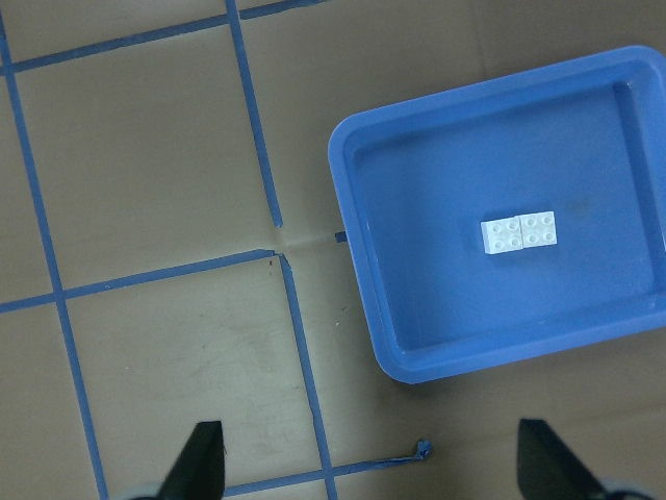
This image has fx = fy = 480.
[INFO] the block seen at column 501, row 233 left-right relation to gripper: right
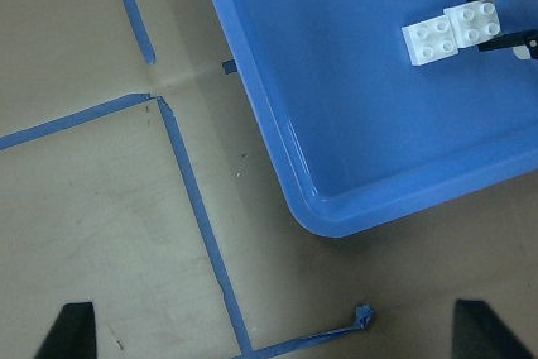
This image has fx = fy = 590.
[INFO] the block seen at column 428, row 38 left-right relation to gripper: right
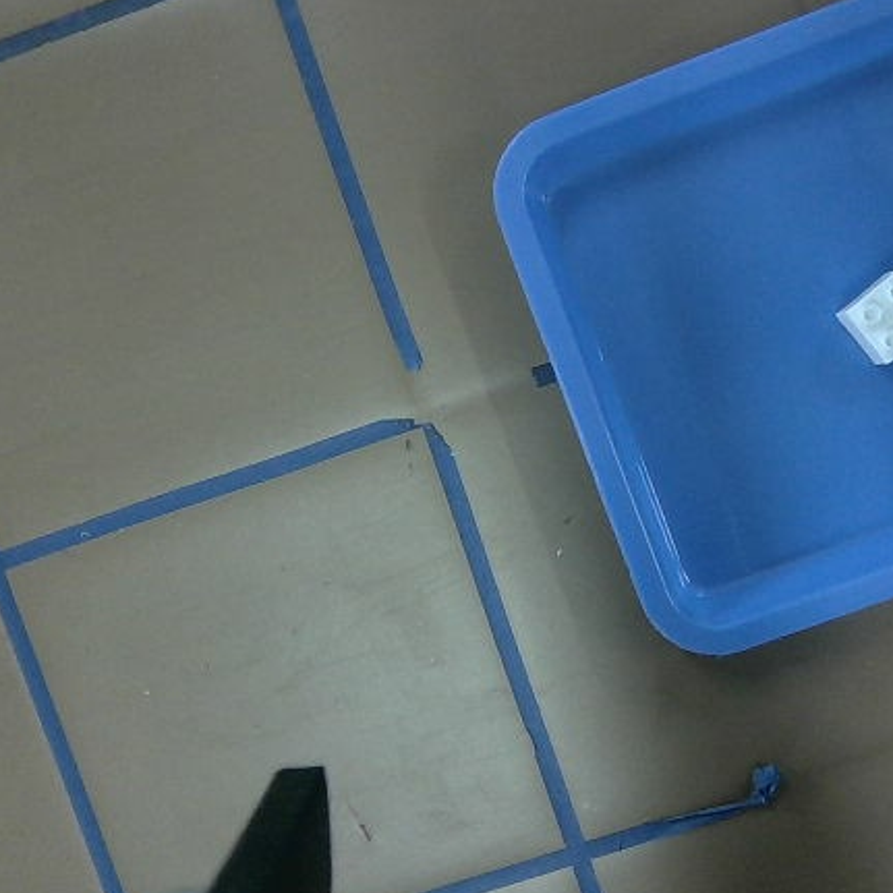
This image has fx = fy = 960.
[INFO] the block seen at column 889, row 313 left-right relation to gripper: right
